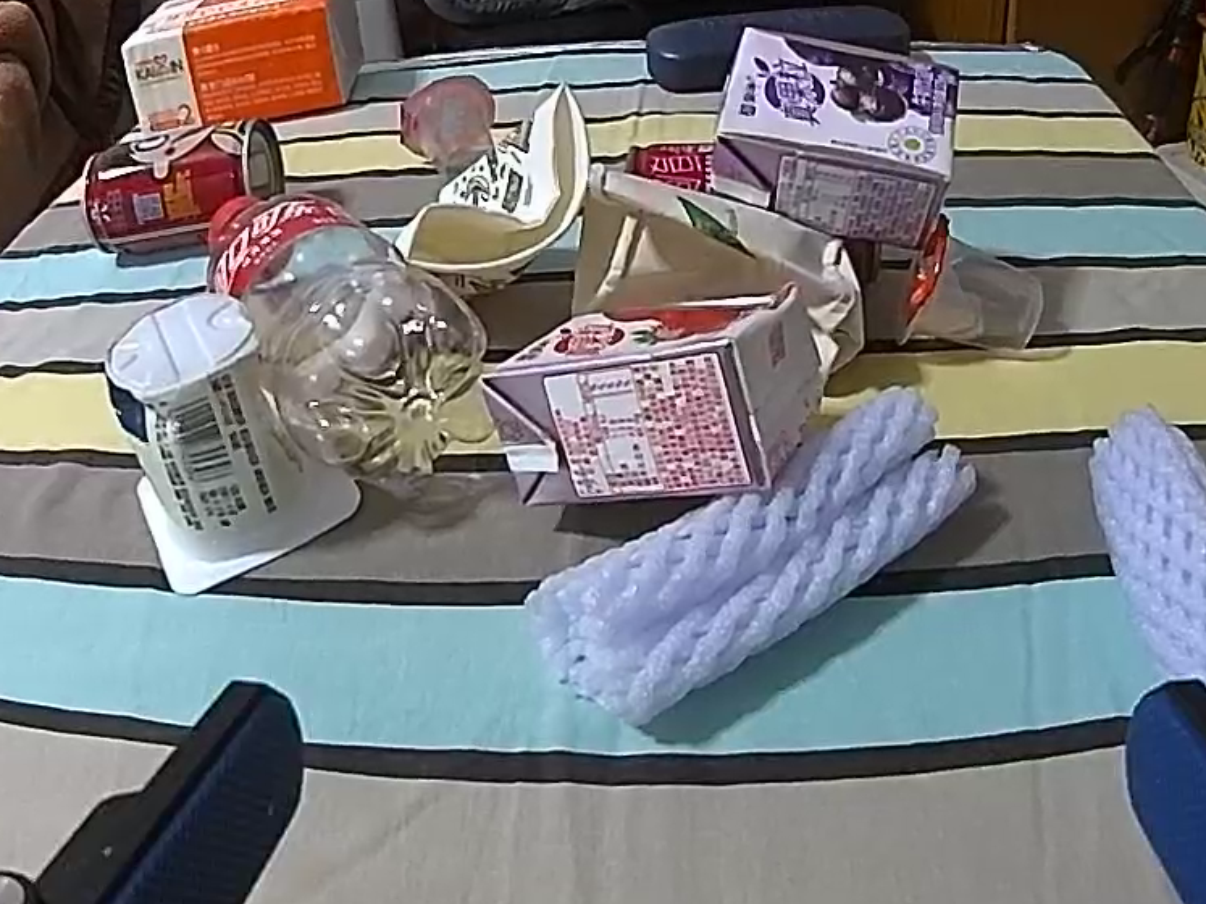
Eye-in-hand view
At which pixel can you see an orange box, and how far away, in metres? [244, 50], 0.47 m
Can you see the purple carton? Yes
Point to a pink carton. [656, 404]
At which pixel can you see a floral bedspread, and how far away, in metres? I can't answer that: there isn't a floral bedspread in the photo.
